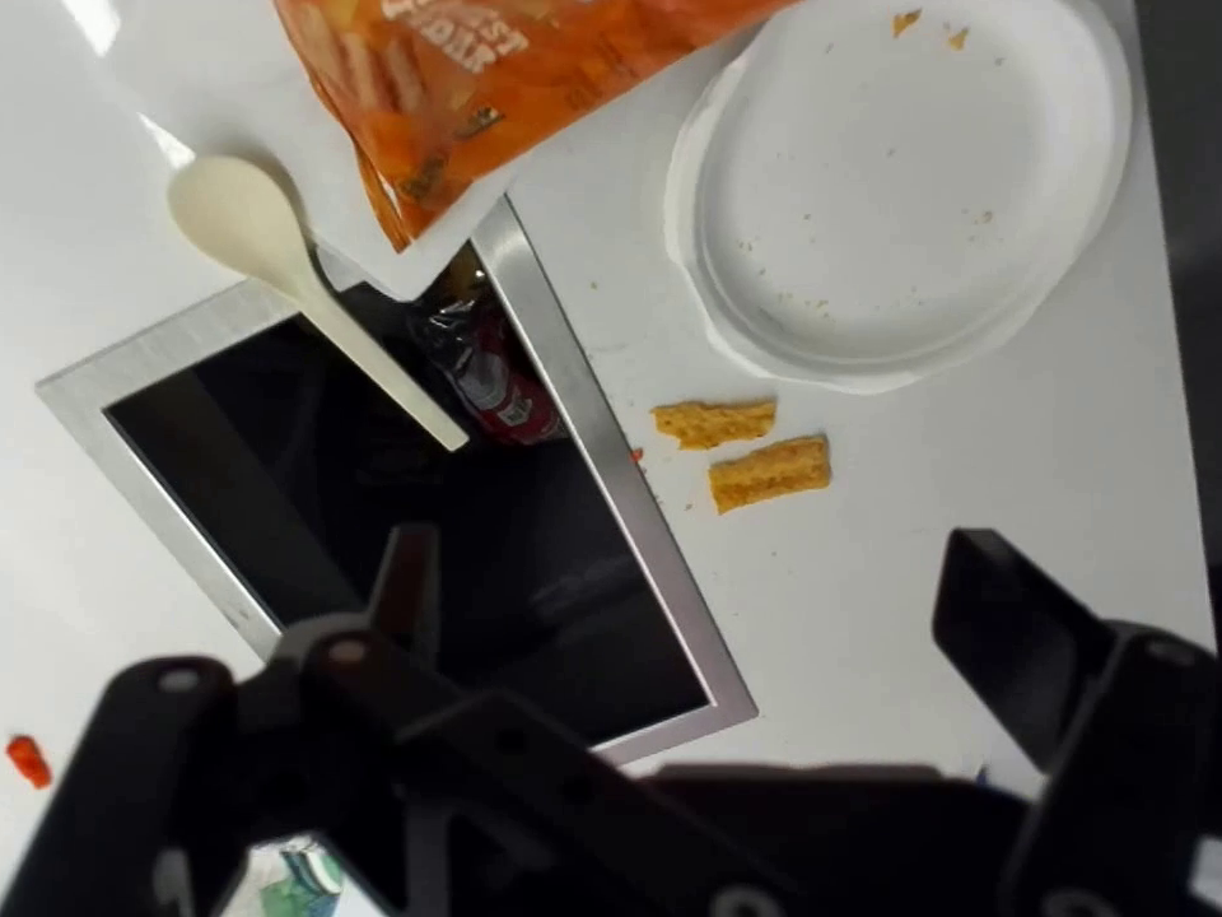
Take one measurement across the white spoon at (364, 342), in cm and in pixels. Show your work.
True size ~ 13.9 cm
Edges: (188, 166), (464, 442)
Apparent size = sqrt((464 - 188)**2 + (442 - 166)**2) = 390 px
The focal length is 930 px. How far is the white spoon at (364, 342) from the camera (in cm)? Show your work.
Distance = focal length * true size / apparent size = 930 * 13.9 / 390 = 33.1 cm
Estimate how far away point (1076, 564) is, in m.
0.401
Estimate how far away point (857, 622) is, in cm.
41.4
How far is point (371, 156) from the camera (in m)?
0.278
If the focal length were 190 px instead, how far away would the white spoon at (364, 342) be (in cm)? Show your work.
Distance = focal length * true size / apparent size = 190 * 13.9 / 390 = 6.8 cm
